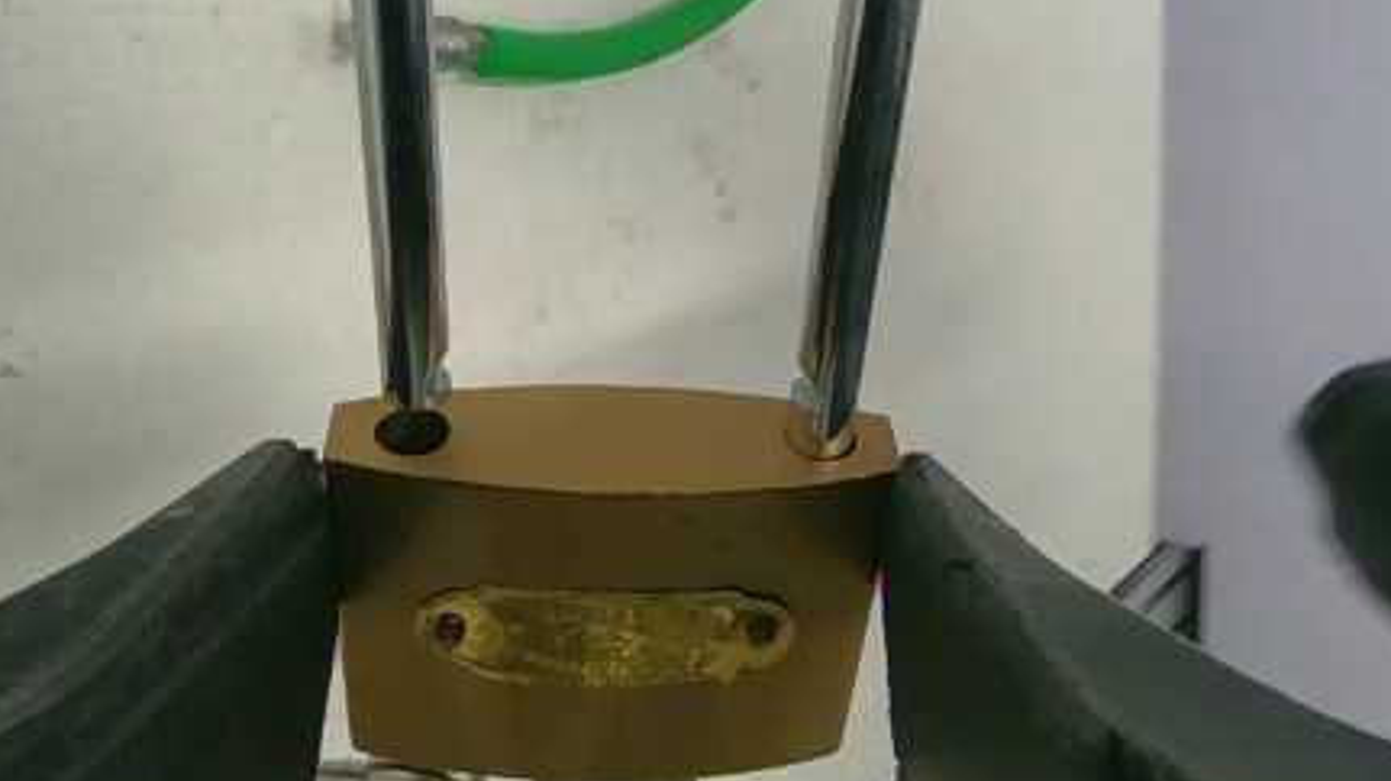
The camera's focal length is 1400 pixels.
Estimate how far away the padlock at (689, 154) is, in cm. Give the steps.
Actual size ~ 4.5 cm
Endpoints: (366, 147), (892, 160)
Size in pixels = sqrt((892 - 366)**2 + (160 - 147)**2) = 526 px
Distance from the camera = focal length * actual size / size in pixels = 1400 * 4.5 / 526 = 12.0 cm
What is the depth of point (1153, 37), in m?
0.648
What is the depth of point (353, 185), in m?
0.290
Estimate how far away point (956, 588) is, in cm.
10.4
